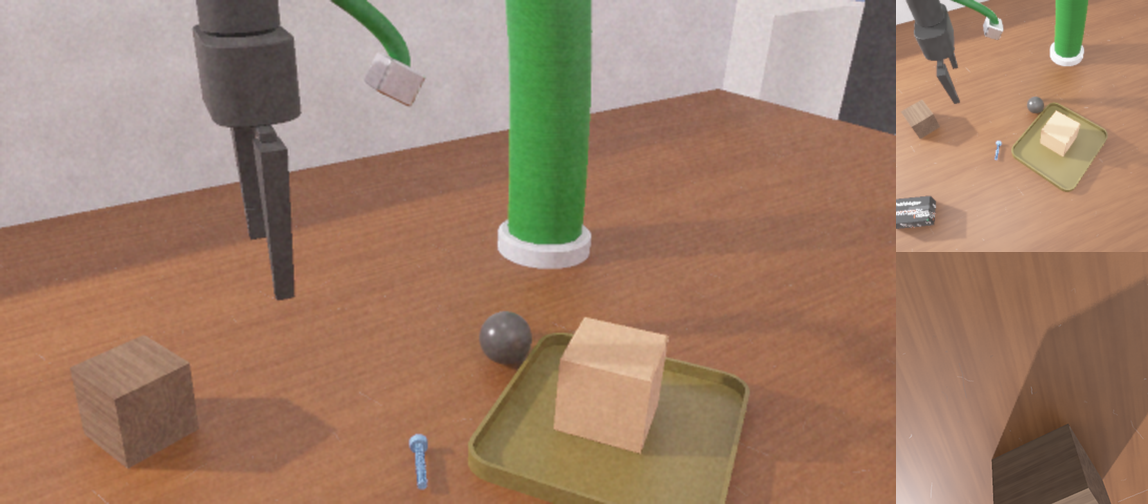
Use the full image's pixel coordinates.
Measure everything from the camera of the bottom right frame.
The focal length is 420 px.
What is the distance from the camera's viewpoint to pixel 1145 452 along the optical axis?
0.265 meters

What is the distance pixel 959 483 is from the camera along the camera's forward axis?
0.265 m

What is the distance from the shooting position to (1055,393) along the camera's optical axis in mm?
238

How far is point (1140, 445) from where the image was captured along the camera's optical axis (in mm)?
262

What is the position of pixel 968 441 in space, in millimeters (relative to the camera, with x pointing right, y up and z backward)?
(-32, -38, -249)

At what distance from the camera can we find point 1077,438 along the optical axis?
0.255 m

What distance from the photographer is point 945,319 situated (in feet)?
0.687

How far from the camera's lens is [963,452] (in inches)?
9.94

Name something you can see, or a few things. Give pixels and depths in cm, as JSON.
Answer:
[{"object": "block", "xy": [1050, 484], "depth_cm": 21.8}]

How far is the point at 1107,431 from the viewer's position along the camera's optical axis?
25.4 cm

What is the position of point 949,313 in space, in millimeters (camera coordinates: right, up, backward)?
(-36, 32, -208)
